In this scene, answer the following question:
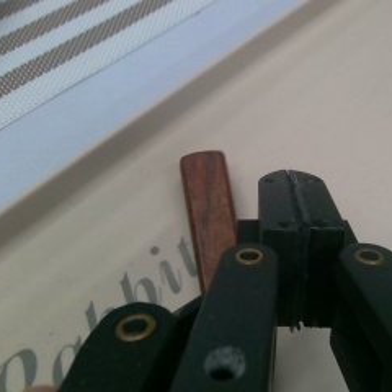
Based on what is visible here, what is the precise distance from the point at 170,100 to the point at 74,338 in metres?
0.089

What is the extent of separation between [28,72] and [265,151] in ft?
0.367

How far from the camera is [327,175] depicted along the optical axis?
132 mm

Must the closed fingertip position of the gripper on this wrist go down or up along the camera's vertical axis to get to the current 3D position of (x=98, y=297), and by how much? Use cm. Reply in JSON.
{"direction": "down", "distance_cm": 3.0}

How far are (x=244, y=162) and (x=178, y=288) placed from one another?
53 millimetres

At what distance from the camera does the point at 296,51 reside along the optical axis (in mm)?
162

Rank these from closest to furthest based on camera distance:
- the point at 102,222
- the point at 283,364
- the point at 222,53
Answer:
the point at 283,364 → the point at 102,222 → the point at 222,53

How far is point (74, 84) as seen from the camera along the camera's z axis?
0.544 feet

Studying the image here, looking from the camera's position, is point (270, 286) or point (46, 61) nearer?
point (270, 286)

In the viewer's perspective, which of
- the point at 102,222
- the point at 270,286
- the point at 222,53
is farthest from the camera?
the point at 222,53

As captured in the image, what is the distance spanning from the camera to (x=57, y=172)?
0.424 feet

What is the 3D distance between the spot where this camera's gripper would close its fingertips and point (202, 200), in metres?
0.028

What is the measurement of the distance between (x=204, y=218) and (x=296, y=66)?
9.1cm

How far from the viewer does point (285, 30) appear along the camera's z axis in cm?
16.7

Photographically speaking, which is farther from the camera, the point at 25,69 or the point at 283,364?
the point at 25,69

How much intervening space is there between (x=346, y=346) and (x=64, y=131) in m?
0.133

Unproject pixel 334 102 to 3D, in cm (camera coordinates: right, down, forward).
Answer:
(6.0, -4.1, 14.7)

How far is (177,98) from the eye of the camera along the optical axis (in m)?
0.143

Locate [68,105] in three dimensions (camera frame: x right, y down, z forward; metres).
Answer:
(-0.053, -0.039, 0.160)

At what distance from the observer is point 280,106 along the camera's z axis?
0.148m

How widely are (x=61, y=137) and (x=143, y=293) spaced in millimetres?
75

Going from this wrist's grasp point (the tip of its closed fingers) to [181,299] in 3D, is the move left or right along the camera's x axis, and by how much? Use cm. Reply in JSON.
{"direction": "left", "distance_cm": 3.1}

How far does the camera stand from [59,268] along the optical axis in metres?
0.124

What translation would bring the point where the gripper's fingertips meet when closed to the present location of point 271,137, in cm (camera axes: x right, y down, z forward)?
(0.4, -2.6, 3.2)

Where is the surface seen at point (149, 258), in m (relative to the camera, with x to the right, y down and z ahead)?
(-0.015, 0.021, 0.123)

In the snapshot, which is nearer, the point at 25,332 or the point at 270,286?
the point at 270,286

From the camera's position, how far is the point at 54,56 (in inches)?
6.85
